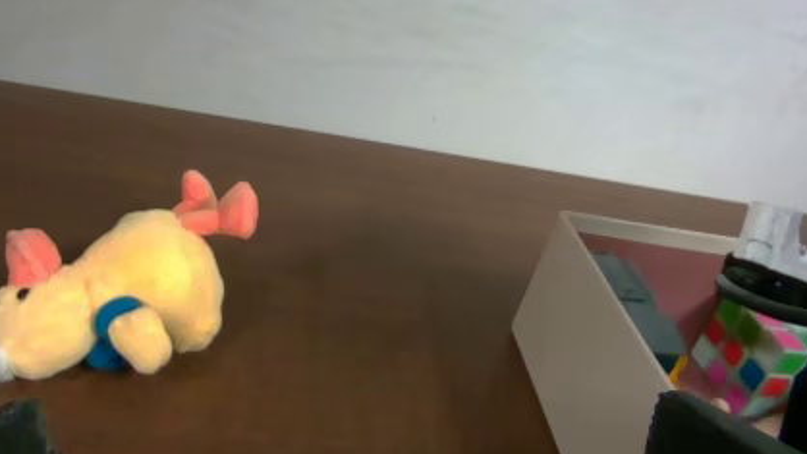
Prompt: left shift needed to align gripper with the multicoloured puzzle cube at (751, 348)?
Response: No.

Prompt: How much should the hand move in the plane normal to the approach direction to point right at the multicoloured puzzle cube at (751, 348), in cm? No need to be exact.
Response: 24 centimetres right; 17 centimetres down.

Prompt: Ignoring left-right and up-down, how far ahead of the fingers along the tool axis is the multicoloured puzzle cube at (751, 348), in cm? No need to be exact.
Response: Approx. 23 centimetres.

